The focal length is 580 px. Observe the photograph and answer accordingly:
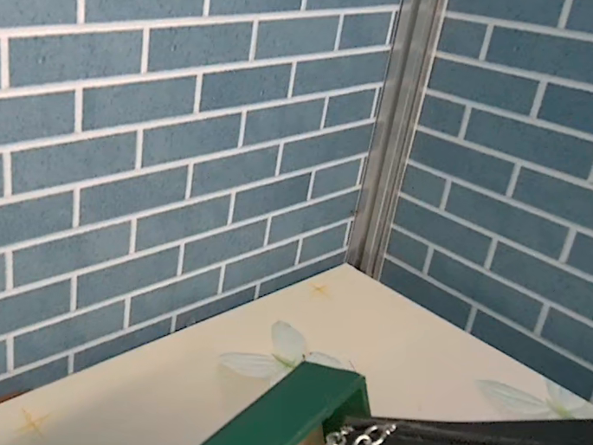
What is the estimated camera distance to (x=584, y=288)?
682mm

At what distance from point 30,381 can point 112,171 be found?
0.638 feet

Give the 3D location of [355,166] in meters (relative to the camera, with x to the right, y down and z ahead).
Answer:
(0.060, -0.064, 0.751)

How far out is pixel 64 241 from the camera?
46.1 centimetres

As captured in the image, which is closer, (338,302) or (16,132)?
(16,132)

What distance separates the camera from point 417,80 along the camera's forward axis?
2.355 ft

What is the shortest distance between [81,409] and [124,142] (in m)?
0.21

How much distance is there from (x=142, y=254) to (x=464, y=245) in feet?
1.24

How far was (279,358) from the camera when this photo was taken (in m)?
0.60

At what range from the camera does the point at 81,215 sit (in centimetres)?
46.4

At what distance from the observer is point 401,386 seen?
24.05 inches

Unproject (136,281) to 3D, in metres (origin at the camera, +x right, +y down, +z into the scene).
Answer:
(-0.154, 0.055, 0.545)

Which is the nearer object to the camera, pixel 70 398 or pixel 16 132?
pixel 16 132

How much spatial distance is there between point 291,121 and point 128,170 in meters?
0.20

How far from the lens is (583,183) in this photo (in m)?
0.66

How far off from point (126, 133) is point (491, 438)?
13.71 inches

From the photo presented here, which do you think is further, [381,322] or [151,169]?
[381,322]

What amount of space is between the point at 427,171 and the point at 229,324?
0.954 ft

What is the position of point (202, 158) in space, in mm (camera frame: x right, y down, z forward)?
(-91, -55, 547)

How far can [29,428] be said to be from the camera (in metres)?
0.45

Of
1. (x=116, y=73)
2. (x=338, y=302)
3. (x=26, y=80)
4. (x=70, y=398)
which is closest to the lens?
(x=26, y=80)

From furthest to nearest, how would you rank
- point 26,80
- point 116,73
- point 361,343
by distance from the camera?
point 361,343, point 116,73, point 26,80

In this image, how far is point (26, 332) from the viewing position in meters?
0.47
